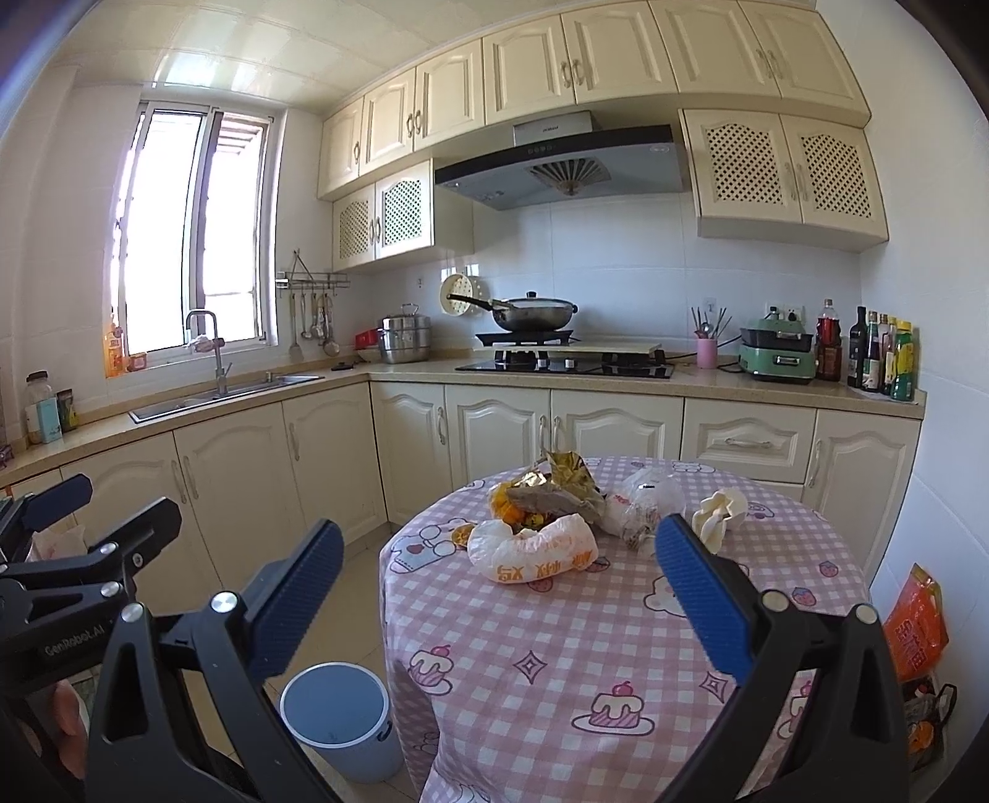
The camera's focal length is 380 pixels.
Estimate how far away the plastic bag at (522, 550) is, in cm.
38.3
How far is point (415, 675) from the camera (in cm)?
24.4
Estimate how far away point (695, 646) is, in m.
0.239
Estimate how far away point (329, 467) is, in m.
1.400
